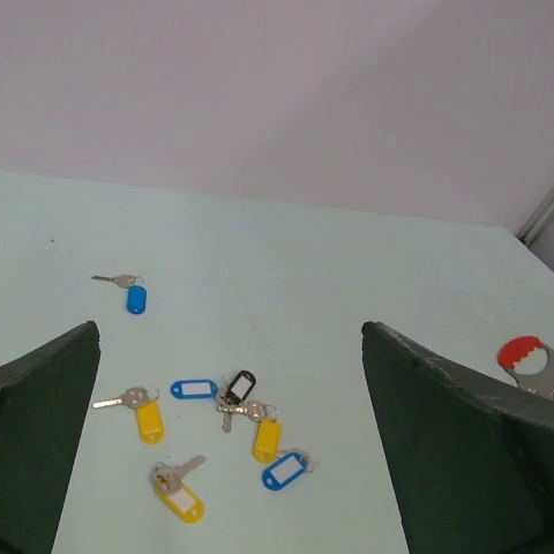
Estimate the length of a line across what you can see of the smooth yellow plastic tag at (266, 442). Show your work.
Real size ~ 4.1 cm
Opposite edges: (262, 462), (272, 421)
Size in the image = sqrt((272 - 262)**2 + (462 - 421)**2) = 42 px
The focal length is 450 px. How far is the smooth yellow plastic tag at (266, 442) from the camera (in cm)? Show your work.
Distance from the camera = focal length * real size / size in the image = 450 * 4.1 / 42 = 43.9 cm
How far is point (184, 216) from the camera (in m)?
0.711
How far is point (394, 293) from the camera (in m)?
0.686
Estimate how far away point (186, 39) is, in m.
0.609
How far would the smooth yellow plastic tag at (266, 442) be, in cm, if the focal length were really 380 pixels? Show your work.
Distance from the camera = focal length * real size / size in the image = 380 * 4.1 / 42 = 37.1 cm
